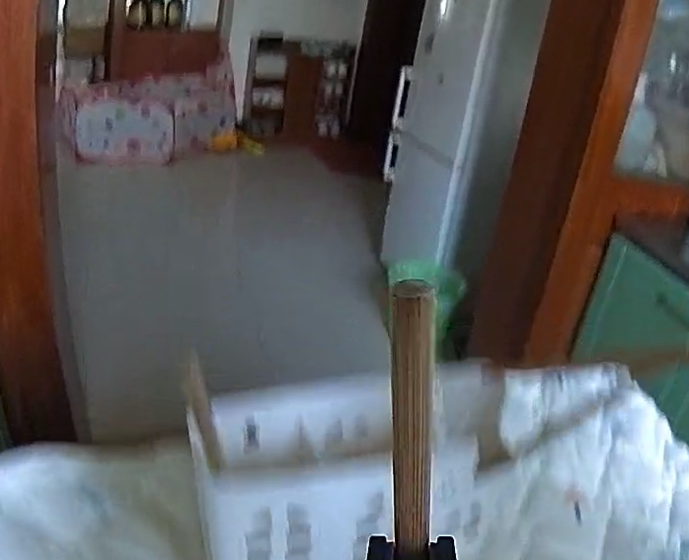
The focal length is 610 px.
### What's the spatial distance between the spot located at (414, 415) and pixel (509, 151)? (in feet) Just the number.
6.7

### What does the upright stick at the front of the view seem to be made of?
It seems to be made of wood or bamboo.

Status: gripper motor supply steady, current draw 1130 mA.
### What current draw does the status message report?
The reported current draw is 1130 mA.

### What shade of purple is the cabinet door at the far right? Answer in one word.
Green

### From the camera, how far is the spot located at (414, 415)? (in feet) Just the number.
0.3

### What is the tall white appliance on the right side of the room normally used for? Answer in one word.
Refrigeration

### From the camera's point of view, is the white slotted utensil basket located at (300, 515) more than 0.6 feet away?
Yes.

